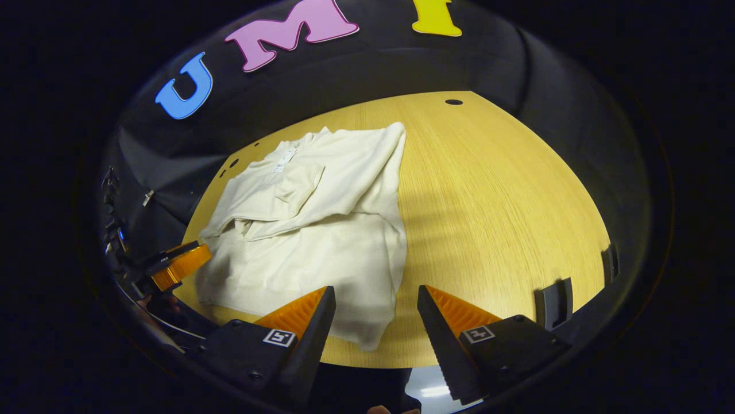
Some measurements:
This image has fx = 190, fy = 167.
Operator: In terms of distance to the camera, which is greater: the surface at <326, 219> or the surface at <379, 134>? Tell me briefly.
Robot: The surface at <379, 134> lies farther out.
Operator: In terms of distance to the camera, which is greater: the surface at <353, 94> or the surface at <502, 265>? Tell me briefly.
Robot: The surface at <353, 94> lies farther out.
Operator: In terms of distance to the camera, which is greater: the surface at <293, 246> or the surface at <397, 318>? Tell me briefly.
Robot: The surface at <293, 246> lies farther out.
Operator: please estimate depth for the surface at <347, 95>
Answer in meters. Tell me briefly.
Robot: 0.540 m from the camera.
